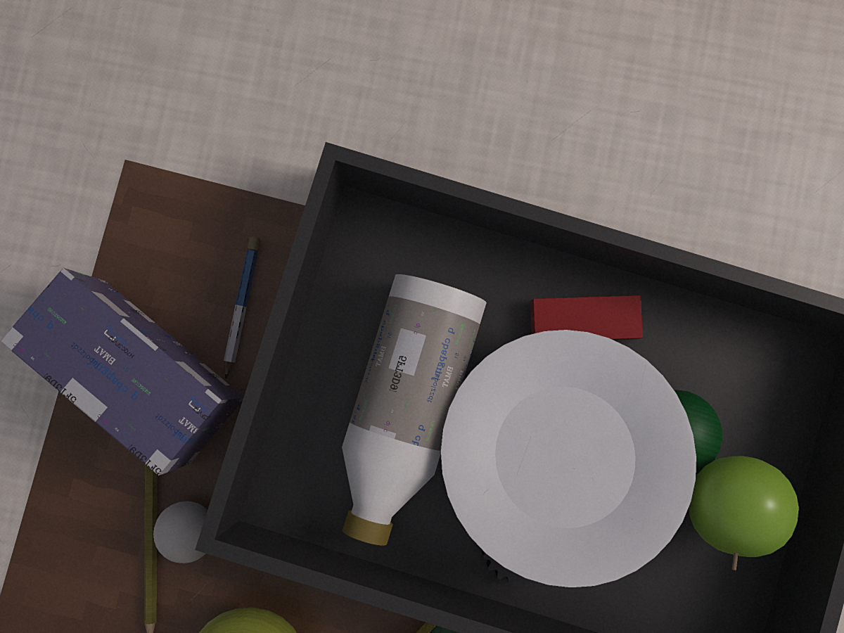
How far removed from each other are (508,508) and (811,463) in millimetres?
220

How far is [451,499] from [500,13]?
1.126ft

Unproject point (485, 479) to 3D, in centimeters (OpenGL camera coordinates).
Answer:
(4.0, -10.1, -55.0)

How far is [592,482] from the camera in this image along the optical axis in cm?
55.4

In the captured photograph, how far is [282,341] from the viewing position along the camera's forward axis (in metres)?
0.556

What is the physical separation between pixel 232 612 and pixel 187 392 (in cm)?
14.5

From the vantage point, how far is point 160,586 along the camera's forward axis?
1.974ft

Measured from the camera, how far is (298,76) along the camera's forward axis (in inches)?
24.75

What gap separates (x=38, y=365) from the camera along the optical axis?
0.538 m

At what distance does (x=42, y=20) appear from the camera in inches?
24.85

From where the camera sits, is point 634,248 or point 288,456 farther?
point 288,456

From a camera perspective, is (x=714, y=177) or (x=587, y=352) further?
(x=714, y=177)

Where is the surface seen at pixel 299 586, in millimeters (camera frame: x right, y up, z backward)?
(-83, -183, -602)

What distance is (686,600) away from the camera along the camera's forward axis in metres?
0.599

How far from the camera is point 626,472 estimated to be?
0.556 m

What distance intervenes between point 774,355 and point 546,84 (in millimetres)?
247

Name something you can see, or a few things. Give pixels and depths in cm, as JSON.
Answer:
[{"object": "pencil", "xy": [241, 303], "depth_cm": 60.8}, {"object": "box", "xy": [122, 371], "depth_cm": 53.8}]

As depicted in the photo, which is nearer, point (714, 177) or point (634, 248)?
point (634, 248)
